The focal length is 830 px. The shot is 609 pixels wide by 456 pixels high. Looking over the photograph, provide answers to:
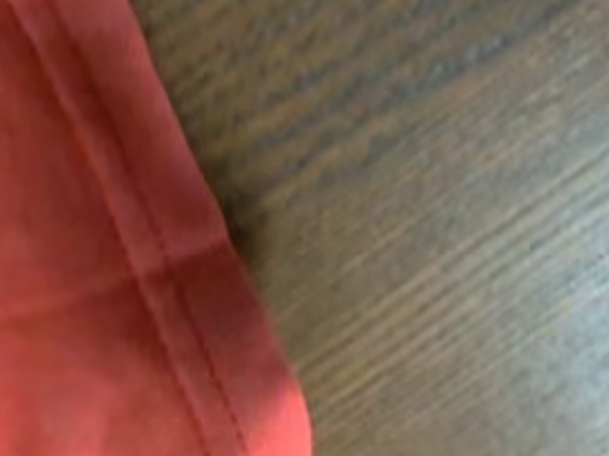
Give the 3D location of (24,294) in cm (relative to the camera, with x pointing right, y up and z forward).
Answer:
(-5.1, -1.2, 14.5)

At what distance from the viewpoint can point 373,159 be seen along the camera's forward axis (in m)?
0.144

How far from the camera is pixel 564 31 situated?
141 mm

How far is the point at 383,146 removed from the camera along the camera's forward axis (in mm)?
144

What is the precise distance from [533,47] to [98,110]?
0.073 meters

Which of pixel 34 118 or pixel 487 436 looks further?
pixel 487 436

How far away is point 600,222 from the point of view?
150 millimetres

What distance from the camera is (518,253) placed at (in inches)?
5.91

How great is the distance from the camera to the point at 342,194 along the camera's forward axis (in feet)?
0.477

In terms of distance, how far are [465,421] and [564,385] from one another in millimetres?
19

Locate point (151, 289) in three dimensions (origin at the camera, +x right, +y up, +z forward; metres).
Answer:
(-0.028, -0.011, 0.146)

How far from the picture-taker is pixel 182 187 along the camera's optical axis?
142 mm

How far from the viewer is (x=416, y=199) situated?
146 mm

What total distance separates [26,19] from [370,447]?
3.88 inches

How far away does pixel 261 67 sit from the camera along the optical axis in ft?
0.456

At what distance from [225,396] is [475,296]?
1.90 inches

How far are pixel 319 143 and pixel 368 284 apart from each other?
2.7cm

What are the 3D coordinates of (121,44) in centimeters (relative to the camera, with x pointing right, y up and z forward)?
(-3.1, 3.1, 13.6)

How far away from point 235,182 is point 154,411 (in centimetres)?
4.6
